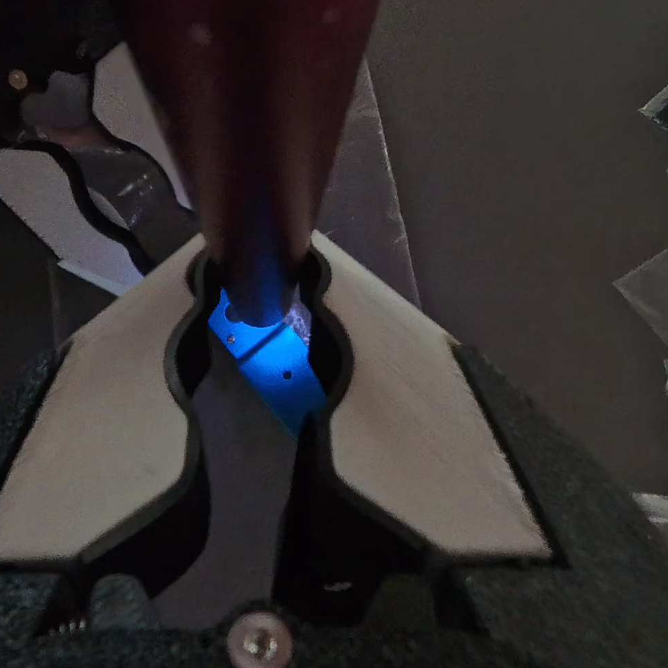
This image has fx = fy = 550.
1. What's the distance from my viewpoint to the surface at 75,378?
roughly 8.4 cm
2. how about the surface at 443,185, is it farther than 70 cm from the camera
no
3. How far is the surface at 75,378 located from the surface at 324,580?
roughly 19.2 cm
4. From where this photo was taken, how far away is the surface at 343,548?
roughly 7.6 cm
